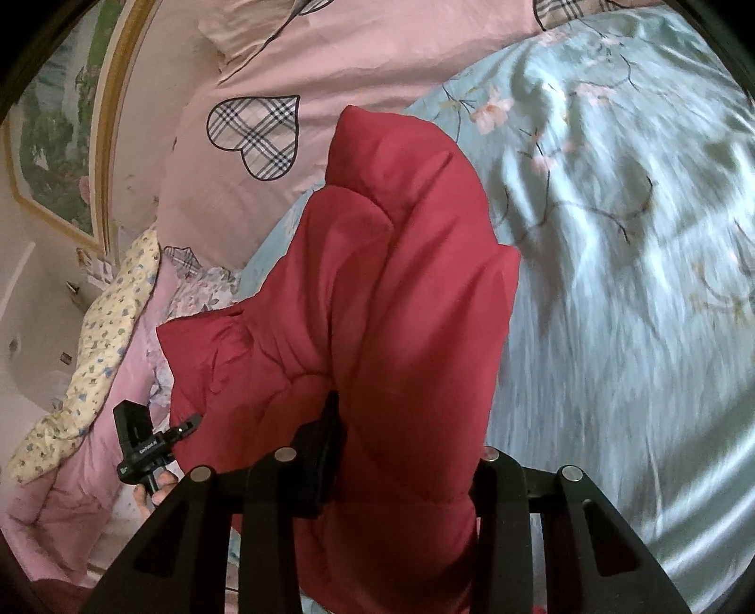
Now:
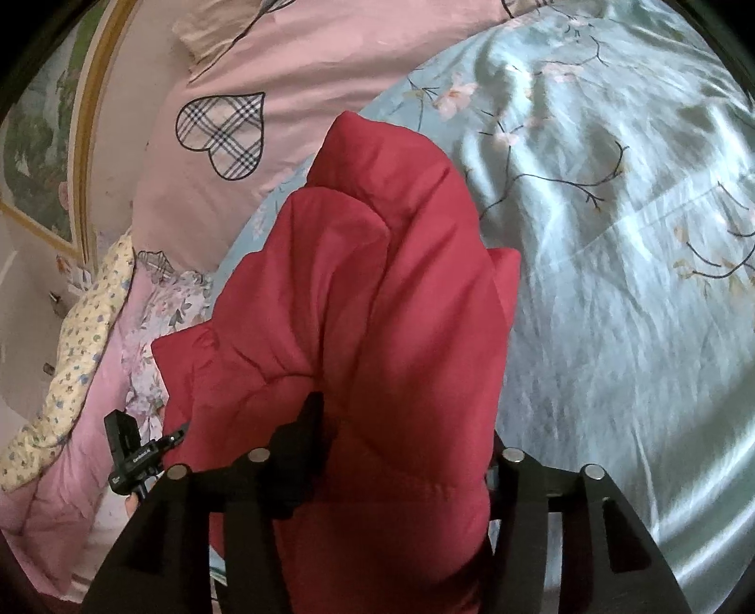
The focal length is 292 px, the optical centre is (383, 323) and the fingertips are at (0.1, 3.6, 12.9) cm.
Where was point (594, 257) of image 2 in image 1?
[622, 287]
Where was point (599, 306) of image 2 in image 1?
[624, 331]
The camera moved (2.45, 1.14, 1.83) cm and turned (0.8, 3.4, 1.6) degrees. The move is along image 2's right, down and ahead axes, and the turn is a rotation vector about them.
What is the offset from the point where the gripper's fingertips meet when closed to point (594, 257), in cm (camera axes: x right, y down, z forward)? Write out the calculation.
Match in image 1: (622, 287)
Lens distortion: noticeable, but triangulation still works here
Without the rotation = (622, 287) rotated by (-0.8, -3.4, -1.6) degrees = (593, 287)
Disparity in y = 287 - 257 = 30 px
Pixels from centre = 287 - 323 = -36 px
Depth = (focal length * move down - pixels from centre * move ahead) / disparity = (292 * 1.14 - (-36) * 1.83) / 30 = (332.88 - (-65.88)) / 30 = 398.76 / 30 = 13.3 cm
Right of the camera: about 12.2 cm
Down from the camera: about -3.8 cm
Offset = (right, down, depth) - fingertips = (12.2, -3.8, 13.3) - (0.1, 3.6, 12.9) = (12.1, -7.4, 0.4) cm
Between the fingers? no
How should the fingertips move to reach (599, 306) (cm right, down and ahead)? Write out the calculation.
Match in image 1: (624, 331)
Lens distortion: too large to triangulate
Depth: about 11.5 cm
Right of the camera: about 10.8 cm
Down from the camera: about -0.8 cm
Offset = (right, down, depth) - fingertips = (10.8, -0.8, 11.5) - (0.1, 3.6, 12.9) = (10.7, -4.4, -1.4) cm
Between the fingers? no
